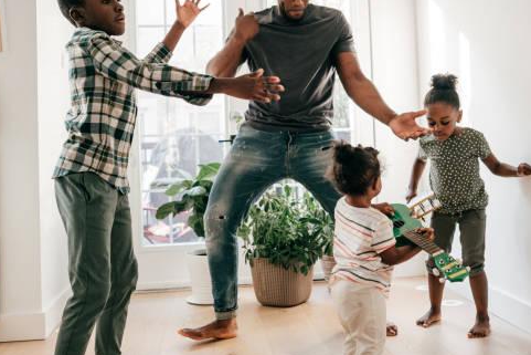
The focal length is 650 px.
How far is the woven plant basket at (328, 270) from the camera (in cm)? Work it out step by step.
Opposite edges: (328, 255), (328, 289)
Real span ≈ 18.1 cm
Apparent span = 289 - 255 = 34 px
Distance from the camera = focal length * real span / apparent span = 650 * 18.1 / 34 = 346.0 cm
